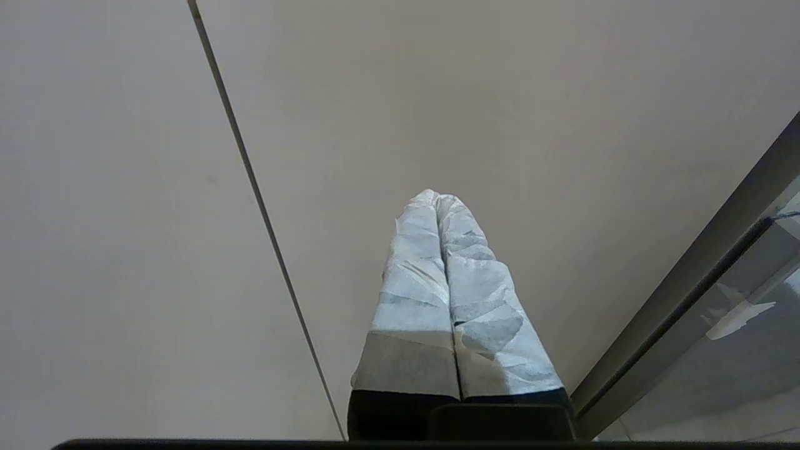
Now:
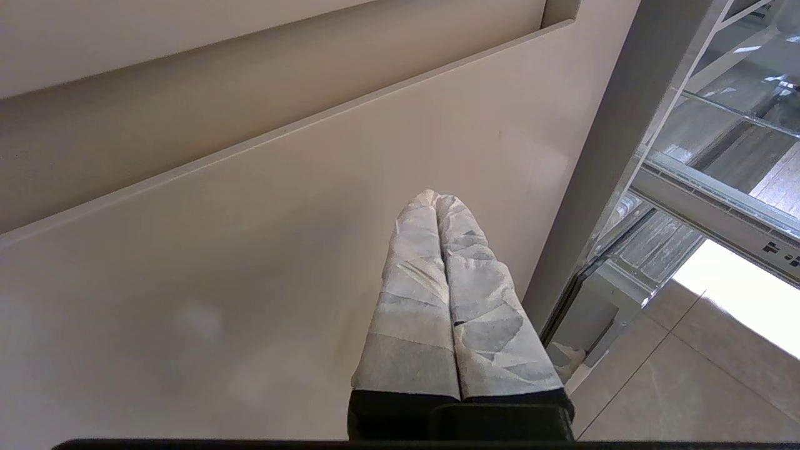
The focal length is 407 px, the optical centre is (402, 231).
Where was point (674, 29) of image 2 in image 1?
out of view
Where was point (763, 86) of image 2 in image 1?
out of view
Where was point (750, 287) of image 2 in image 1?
out of view
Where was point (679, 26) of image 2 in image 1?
out of view
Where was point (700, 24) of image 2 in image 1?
out of view
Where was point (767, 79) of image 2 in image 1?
out of view
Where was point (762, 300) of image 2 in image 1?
out of view
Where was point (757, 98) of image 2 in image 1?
out of view
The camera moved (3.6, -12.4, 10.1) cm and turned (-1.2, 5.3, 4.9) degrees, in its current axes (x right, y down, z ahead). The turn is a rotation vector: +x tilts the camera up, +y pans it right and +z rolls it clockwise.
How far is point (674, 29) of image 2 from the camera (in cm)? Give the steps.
In image 1: out of view, so can't triangulate
Depth by eye ≈ 32.4 cm
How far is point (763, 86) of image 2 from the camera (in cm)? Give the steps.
In image 1: out of view, so can't triangulate
Depth by eye ≈ 63.9 cm
